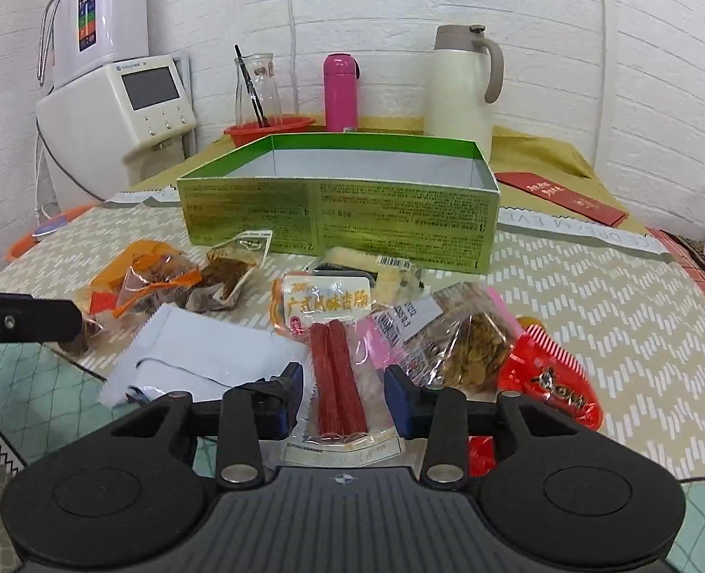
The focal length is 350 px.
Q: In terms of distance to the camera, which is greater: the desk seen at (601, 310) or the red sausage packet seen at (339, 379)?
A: desk
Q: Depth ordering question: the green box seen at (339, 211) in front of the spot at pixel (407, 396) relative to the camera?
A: No.
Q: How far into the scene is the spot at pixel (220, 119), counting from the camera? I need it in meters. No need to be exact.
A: 0.78
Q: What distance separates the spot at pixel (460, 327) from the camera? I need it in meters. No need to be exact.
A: 0.17
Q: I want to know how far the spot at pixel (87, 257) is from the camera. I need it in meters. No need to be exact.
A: 0.33
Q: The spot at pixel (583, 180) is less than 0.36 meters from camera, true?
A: No.
